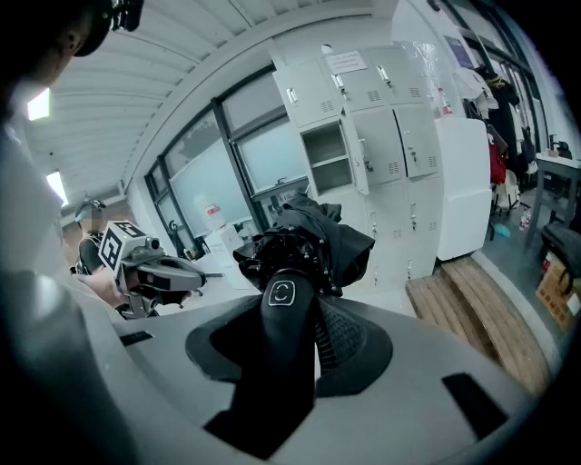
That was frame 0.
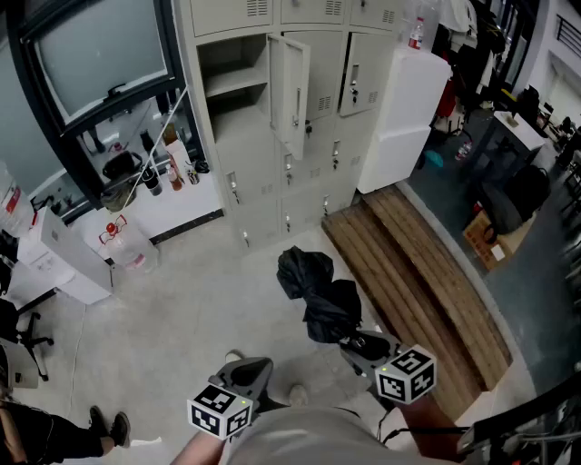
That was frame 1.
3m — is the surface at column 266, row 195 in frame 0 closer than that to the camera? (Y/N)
Y
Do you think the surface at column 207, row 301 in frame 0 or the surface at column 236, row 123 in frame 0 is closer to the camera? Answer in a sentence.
Of the surface at column 207, row 301 in frame 0 and the surface at column 236, row 123 in frame 0, nearest the camera position is the surface at column 236, row 123 in frame 0.
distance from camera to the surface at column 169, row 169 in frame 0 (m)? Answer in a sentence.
The distance from the camera to the surface at column 169, row 169 in frame 0 comes out to 2.07m.
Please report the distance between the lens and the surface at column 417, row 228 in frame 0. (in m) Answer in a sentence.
Relative to the camera, the surface at column 417, row 228 in frame 0 sits at a depth of 0.76m.
